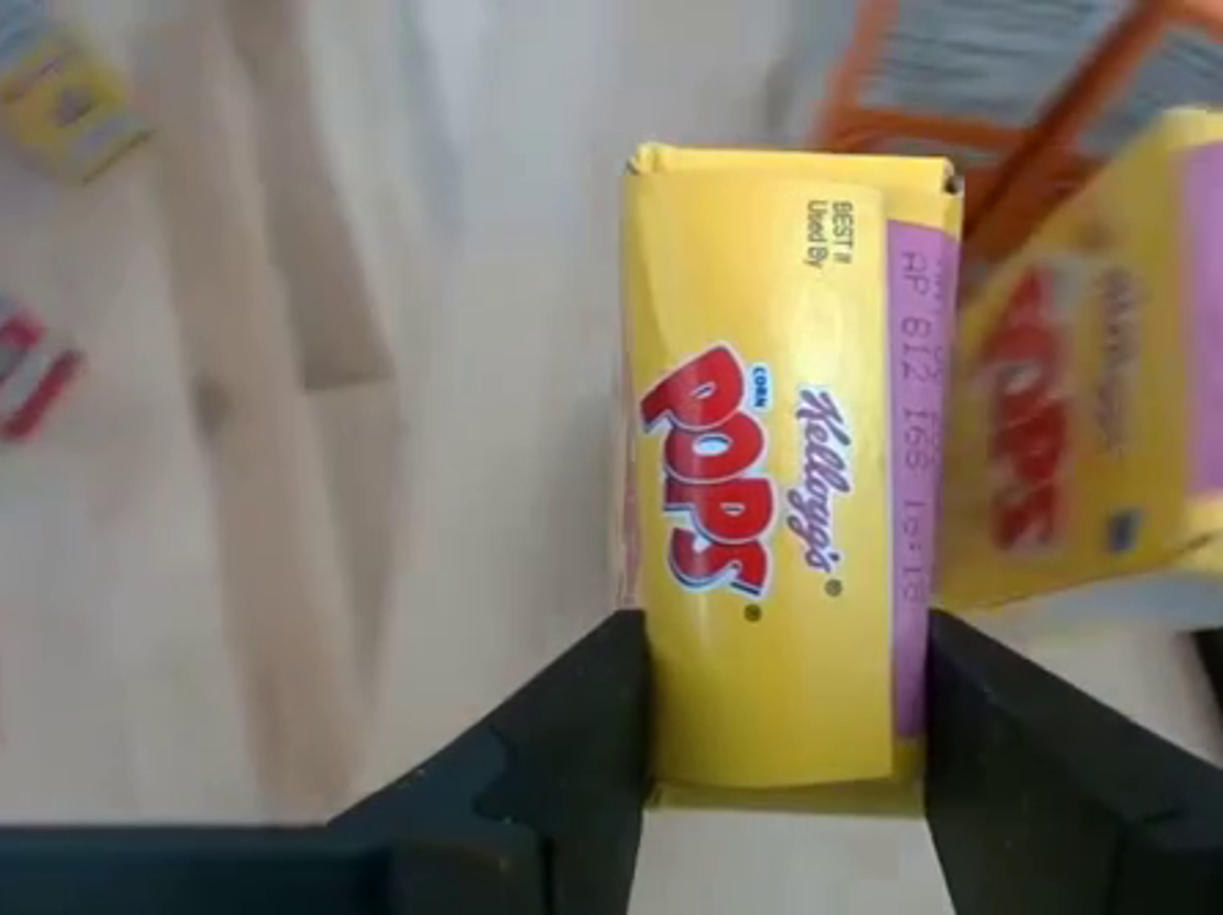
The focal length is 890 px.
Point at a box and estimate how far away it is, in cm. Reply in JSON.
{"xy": [792, 259], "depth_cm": 9.5}
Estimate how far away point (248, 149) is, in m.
0.394
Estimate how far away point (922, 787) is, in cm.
9.3
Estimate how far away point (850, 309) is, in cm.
9.5
